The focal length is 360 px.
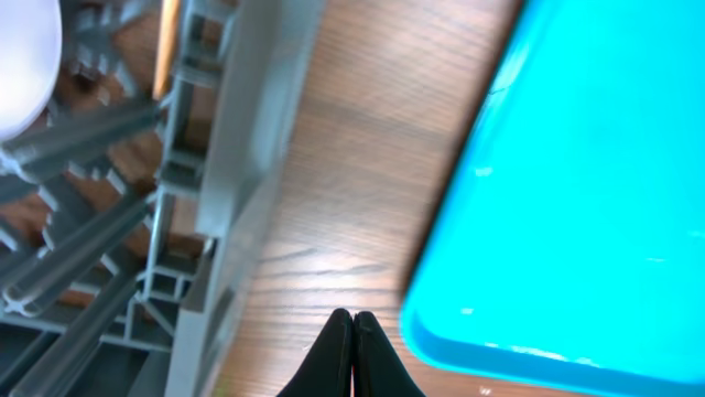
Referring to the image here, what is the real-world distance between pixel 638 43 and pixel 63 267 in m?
0.282

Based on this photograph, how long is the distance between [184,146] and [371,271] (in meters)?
0.135

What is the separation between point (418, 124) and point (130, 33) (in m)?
0.149

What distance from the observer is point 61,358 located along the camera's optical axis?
0.163 meters

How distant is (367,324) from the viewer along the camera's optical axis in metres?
0.082

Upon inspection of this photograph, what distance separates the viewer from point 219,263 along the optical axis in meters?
0.109

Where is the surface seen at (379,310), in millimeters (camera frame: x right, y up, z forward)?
(18, -77, 251)

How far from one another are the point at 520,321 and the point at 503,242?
71mm

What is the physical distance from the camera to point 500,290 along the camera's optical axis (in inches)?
9.60

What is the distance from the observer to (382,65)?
182 mm

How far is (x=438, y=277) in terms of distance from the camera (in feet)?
0.776

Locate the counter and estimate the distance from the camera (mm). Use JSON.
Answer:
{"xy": [329, 165], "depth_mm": 204}

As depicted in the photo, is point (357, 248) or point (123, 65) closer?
point (123, 65)

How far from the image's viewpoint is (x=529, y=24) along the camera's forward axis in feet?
0.562

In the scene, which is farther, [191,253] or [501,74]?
[191,253]

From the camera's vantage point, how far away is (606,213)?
0.221m

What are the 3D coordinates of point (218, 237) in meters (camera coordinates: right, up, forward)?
(-0.039, -0.011, 0.103)

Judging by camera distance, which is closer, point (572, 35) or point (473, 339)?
point (572, 35)
